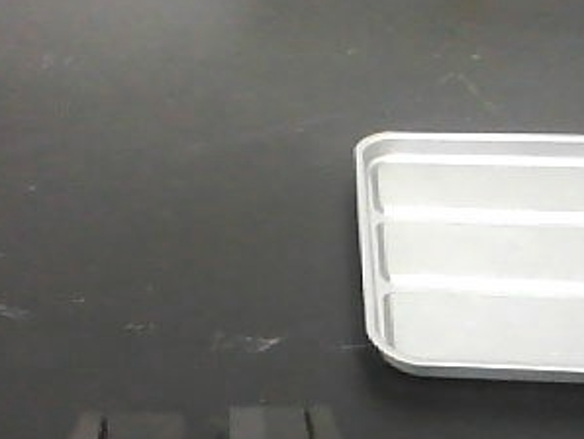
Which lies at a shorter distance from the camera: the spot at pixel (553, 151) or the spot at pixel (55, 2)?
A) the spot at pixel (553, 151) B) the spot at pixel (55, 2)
A

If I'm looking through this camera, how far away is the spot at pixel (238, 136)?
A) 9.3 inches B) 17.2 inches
B

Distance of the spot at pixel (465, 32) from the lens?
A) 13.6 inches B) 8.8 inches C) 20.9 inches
C

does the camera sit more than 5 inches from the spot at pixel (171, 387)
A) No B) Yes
B

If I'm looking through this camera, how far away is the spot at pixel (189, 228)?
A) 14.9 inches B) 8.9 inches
A

